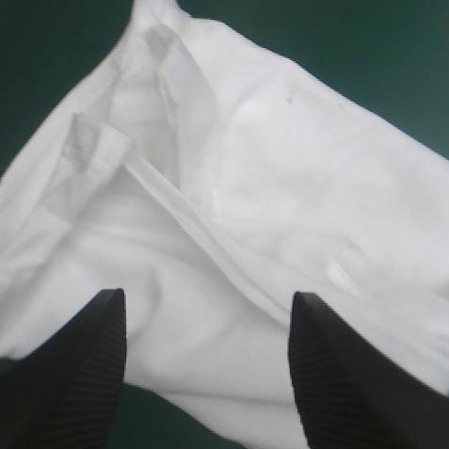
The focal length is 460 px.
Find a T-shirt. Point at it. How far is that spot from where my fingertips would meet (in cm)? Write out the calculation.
Where the fingertips would meet: pixel (207, 323), depth: about 12.2 cm
T-shirt: pixel (279, 214), depth: about 25.4 cm
Forward = object depth - fingertip depth = 25.4 - 12.2 = 13.2 cm
Right of the fingertips: about 4.1 cm
Down from the fingertips: about -2.5 cm
Distance = sqrt(forward^2 + right^2 + down^2) = sqrt(13.2^2 + 4.1^2 + (-2.5)^2) = 14.0 cm
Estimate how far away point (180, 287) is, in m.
0.26
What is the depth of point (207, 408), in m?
0.25
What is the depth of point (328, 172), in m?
0.25
